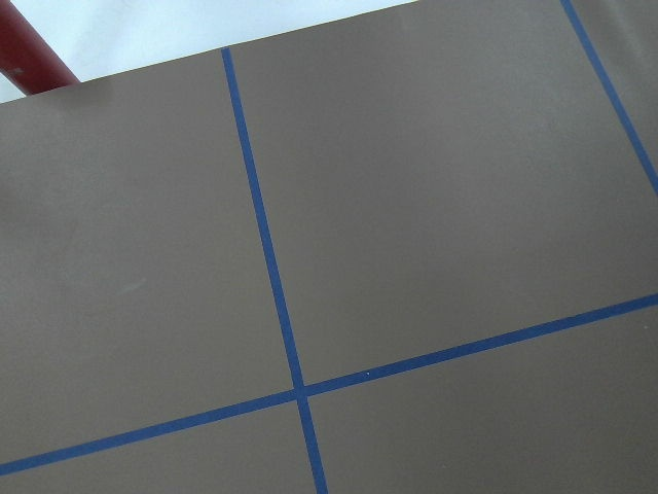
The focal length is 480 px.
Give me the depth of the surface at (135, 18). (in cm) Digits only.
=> 67.3
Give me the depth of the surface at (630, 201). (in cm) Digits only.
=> 48.8
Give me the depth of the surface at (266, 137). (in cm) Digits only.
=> 53.0
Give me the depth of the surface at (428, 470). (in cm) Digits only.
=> 43.0
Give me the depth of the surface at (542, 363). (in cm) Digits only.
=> 44.9
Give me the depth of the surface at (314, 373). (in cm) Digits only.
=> 45.7
